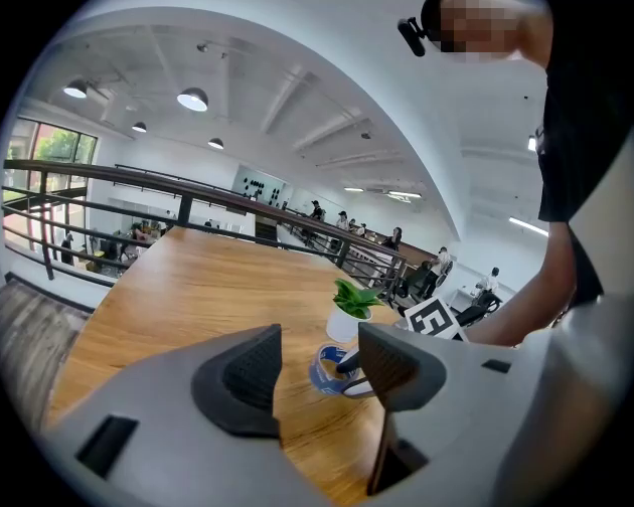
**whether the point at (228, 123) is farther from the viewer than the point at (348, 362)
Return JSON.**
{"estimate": true}

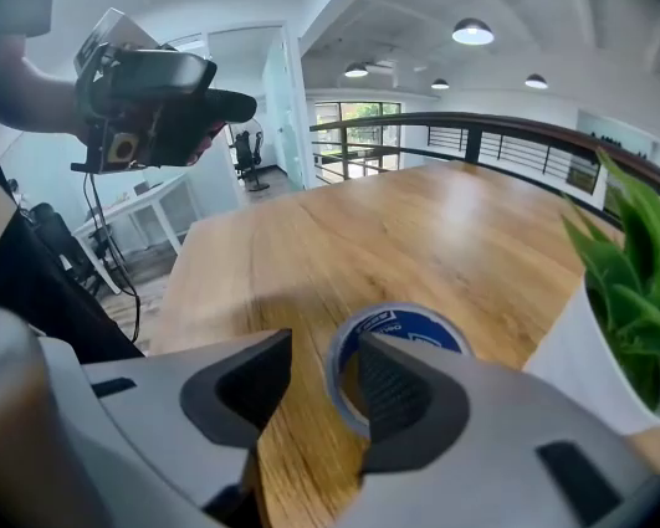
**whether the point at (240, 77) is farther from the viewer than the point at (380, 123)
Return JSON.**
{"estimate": true}

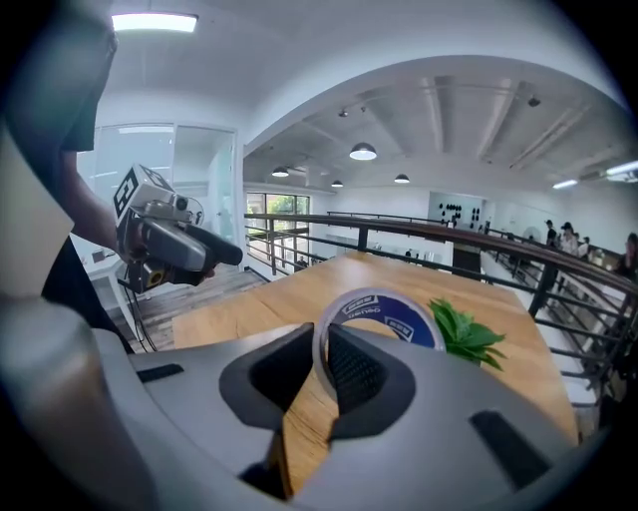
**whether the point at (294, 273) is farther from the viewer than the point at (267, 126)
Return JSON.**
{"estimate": false}

